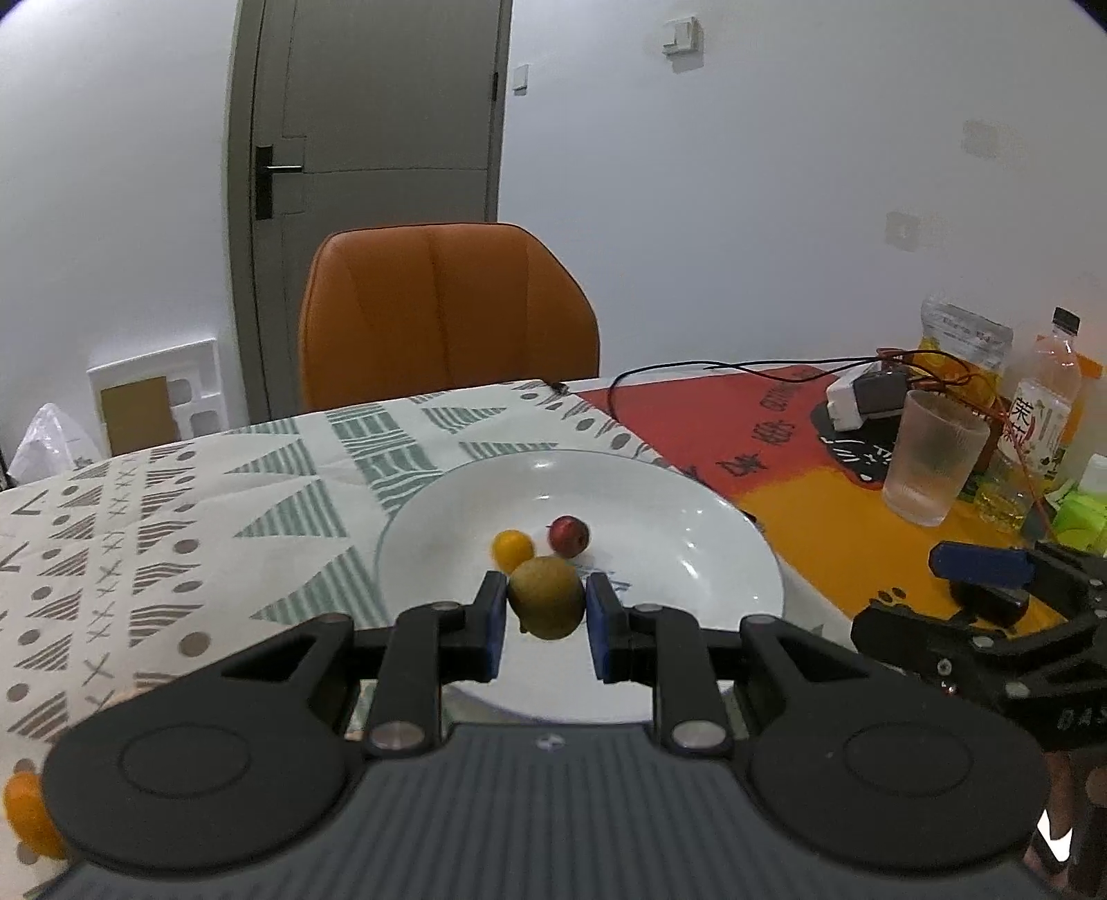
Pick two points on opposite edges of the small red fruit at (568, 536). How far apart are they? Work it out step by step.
Real size ≈ 2.4 cm
Endpoints: (553, 521), (583, 551)
Size in pixels = √((583 − 553)² + (551 − 521)²) = 42 px
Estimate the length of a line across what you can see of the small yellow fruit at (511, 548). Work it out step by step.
Real size ≈ 2.3 cm
Endpoints: (494, 561), (528, 536)
Size in pixels = √((528 − 494)² + (561 − 536)²) = 42 px
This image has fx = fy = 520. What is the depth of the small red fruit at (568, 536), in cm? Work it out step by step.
Depth = focal length × real size ÷ size in pixels = 520 × 2.4 ÷ 42 = 29.7 cm
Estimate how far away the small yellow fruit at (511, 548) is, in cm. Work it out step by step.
Depth = focal length × real size ÷ size in pixels = 520 × 2.3 ÷ 42 = 28.5 cm
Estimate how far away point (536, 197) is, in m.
1.386
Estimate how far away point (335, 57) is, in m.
1.078
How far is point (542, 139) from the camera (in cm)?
128.7
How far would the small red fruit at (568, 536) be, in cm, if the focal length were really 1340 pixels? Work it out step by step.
Depth = focal length × real size ÷ size in pixels = 1340 × 2.4 ÷ 42 = 76.6 cm
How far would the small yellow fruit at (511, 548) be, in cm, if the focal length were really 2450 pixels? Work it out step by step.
Depth = focal length × real size ÷ size in pixels = 2450 × 2.3 ÷ 42 = 134.2 cm
